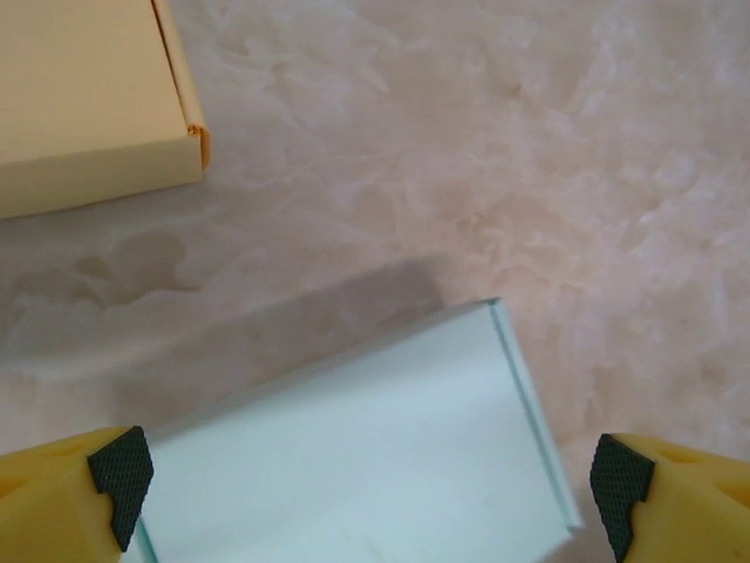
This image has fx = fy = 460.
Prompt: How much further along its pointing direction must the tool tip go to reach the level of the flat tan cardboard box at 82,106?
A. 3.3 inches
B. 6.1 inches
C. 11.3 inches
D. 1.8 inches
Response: A

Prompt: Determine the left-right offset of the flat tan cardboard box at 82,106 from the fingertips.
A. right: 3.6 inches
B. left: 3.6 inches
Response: B

